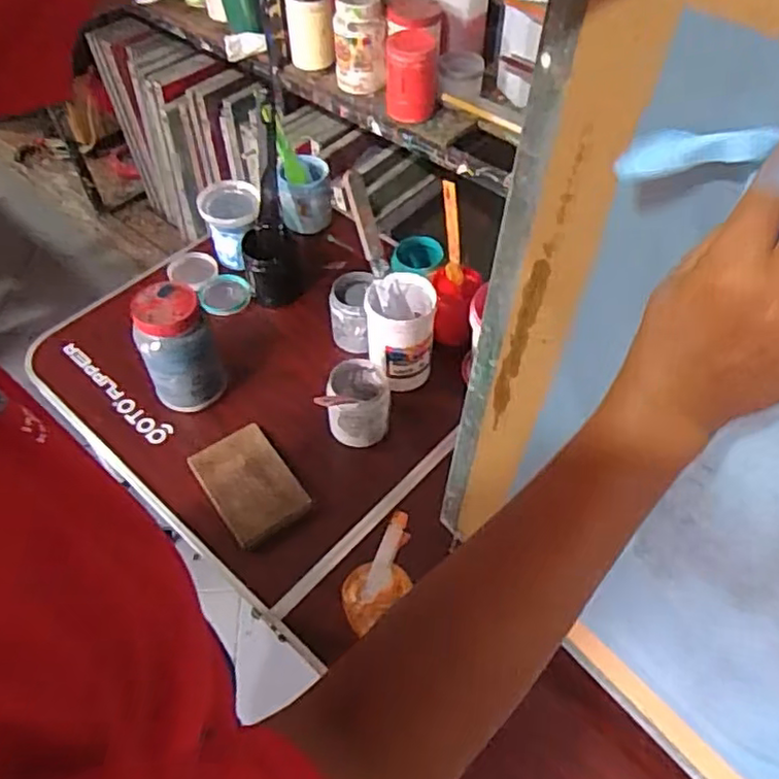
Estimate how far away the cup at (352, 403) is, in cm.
90.8
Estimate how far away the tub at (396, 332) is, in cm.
94.6
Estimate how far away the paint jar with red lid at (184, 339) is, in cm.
90.4
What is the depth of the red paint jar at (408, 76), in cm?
123.0
